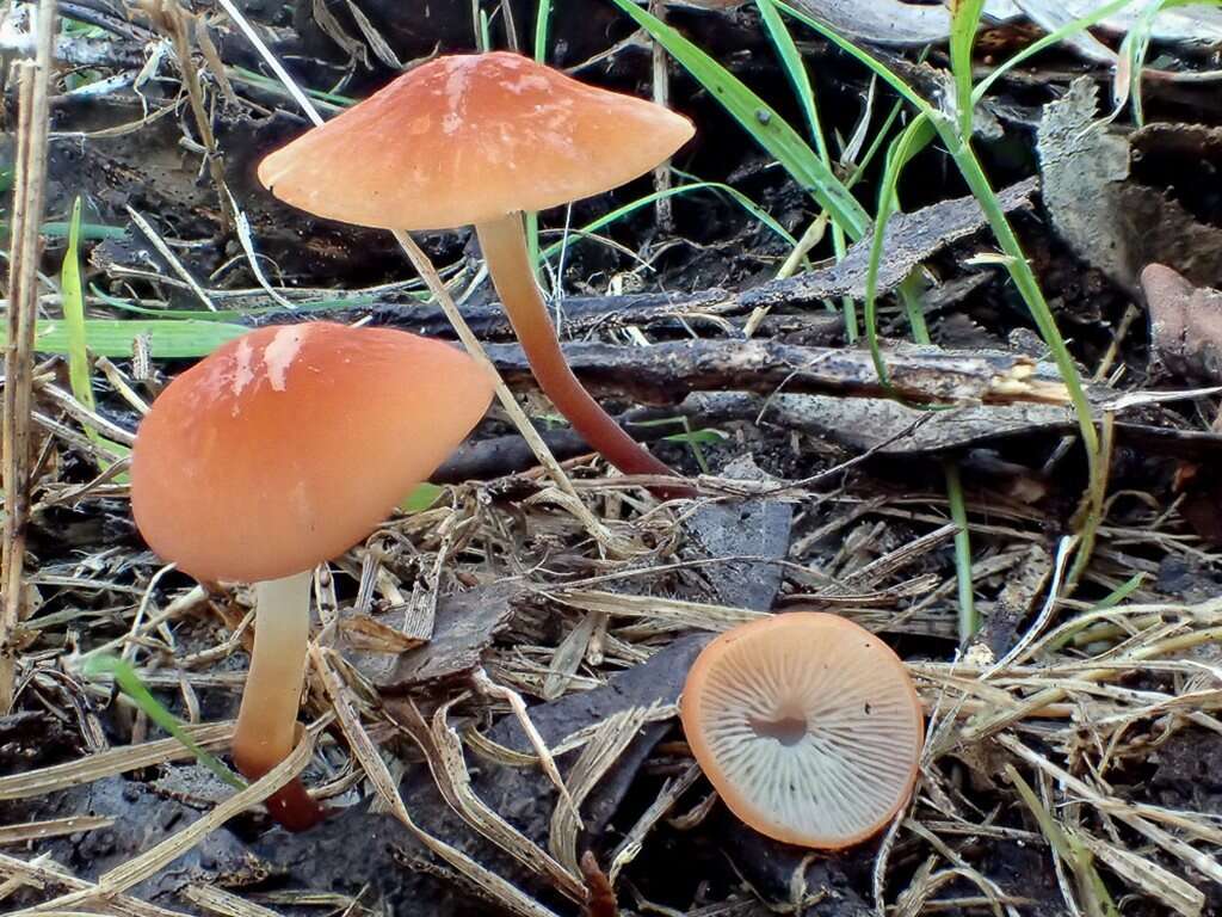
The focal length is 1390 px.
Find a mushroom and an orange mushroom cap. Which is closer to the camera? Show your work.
Mushroom: pixel (292, 485), depth: about 12.4 cm
Orange mushroom cap: pixel (471, 147), depth: about 14.6 cm
Depths: 12.4 < 14.6
Answer: mushroom
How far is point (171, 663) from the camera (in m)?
0.160
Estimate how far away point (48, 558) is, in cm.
17.4
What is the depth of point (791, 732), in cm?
15.0
